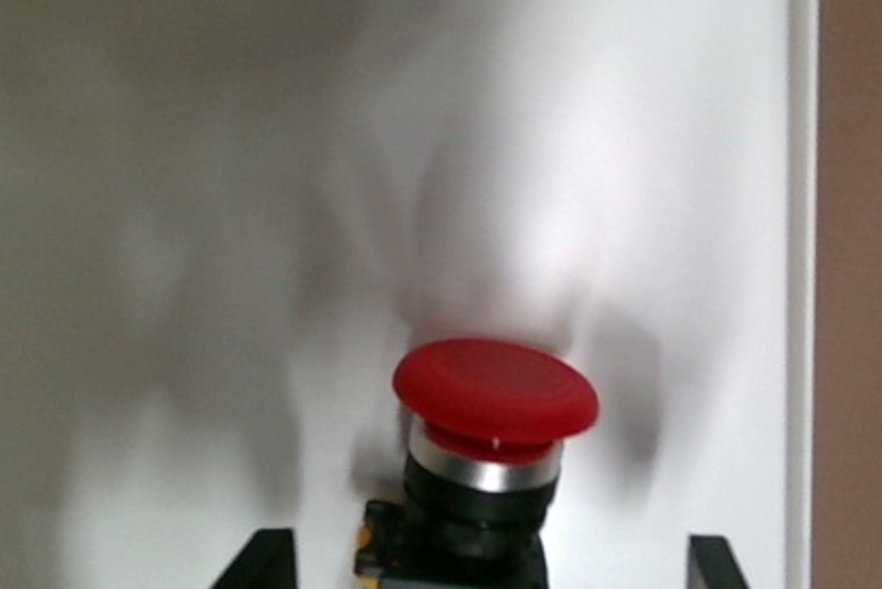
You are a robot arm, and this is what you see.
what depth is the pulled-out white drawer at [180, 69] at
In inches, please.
6.3 inches
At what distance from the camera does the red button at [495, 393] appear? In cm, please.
15.0 centimeters
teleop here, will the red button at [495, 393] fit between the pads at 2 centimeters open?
no
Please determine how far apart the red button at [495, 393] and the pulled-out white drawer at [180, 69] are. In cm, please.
8.8 centimeters
